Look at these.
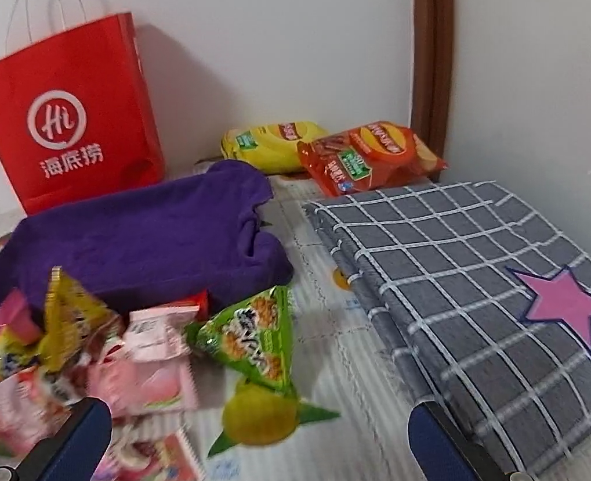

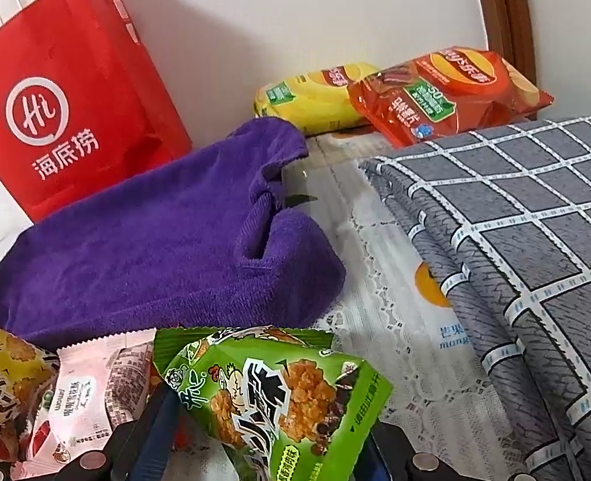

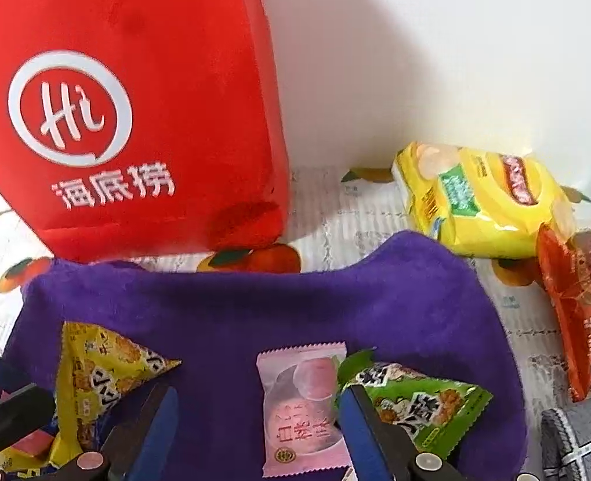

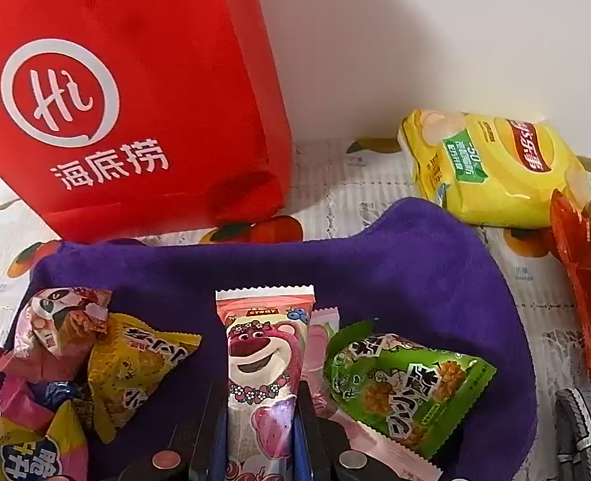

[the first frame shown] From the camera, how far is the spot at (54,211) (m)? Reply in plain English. The depth of the spot at (54,211) is 0.412m.
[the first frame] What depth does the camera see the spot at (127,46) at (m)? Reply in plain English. The spot at (127,46) is at a depth of 0.369m.
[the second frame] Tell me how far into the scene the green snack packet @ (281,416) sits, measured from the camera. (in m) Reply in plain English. The distance between the lens and the green snack packet @ (281,416) is 0.074m.
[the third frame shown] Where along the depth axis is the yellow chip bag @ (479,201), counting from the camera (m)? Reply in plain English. The yellow chip bag @ (479,201) has a depth from the camera of 0.249m.
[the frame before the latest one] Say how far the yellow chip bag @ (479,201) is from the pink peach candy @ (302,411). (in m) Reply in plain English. In the real scene, the yellow chip bag @ (479,201) and the pink peach candy @ (302,411) are separated by 0.199m, point to point.
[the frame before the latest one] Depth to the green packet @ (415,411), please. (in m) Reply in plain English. The green packet @ (415,411) has a depth from the camera of 0.154m.
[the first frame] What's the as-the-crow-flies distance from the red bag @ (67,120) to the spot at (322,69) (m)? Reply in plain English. A string stretched from the red bag @ (67,120) to the spot at (322,69) would measure 0.406m.
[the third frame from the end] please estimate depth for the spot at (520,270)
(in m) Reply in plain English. Seen from the camera, the spot at (520,270) lies at a depth of 0.119m.
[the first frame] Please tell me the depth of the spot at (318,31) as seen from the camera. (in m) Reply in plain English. The spot at (318,31) sits 0.523m from the camera.
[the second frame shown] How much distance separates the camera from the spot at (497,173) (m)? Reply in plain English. The spot at (497,173) appears at a camera distance of 0.186m.
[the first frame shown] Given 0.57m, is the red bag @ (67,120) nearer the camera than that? yes
